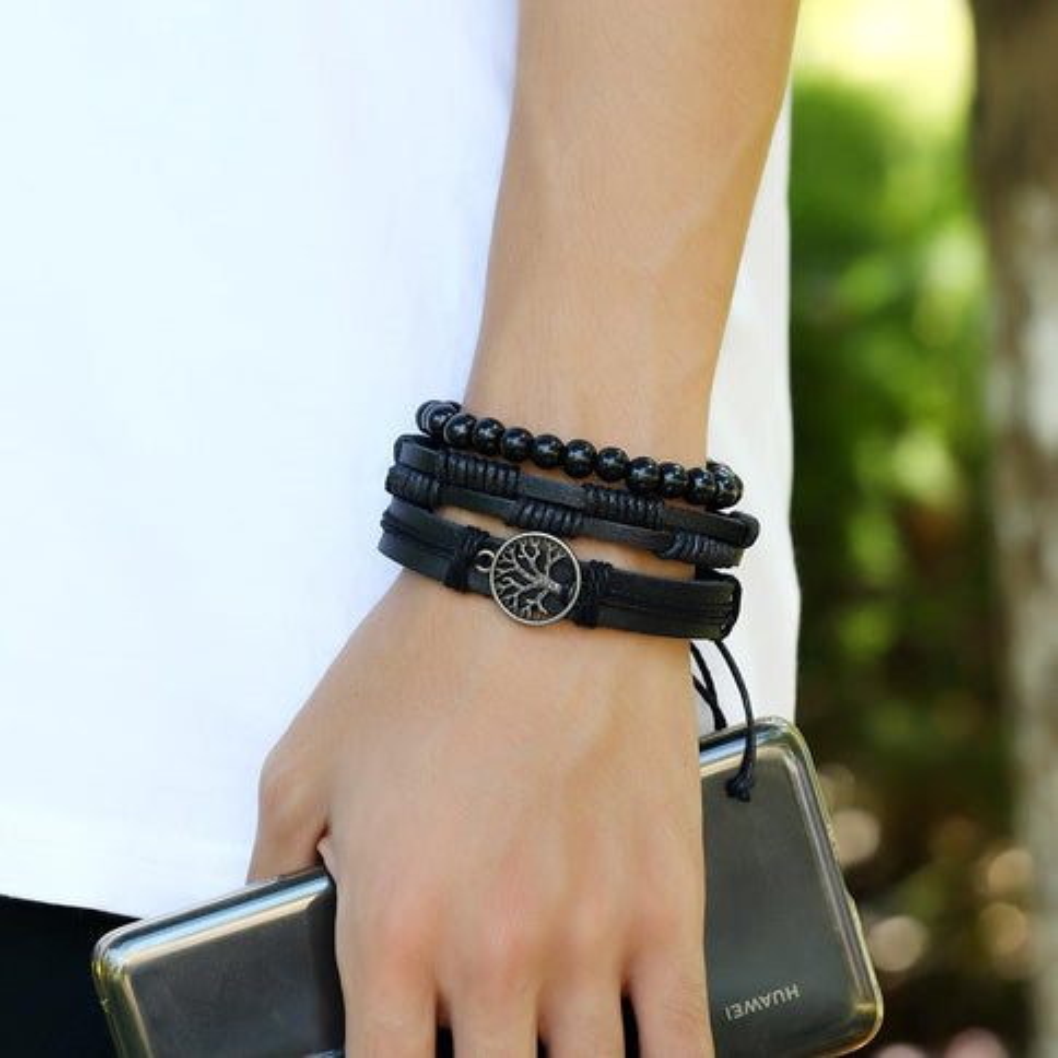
[request] please estimate depth for the leather bracelet at 554,578
Answer in cm. Answer in JSON.
[reply] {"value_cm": 51.5}
[request] Please verify whether the lens is less than 110 cm from the black cord at 750,726. Answer in JSON.
[reply] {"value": true}
[request] What distance separates the silver charm at 532,578 from the camera, in cm? Answer in JSON.
[reply] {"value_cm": 51.3}
[request] I want to know how far the spot at pixel 381,873 is from the camera. Answer in cm. Answer in JSON.
[reply] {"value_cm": 49.9}
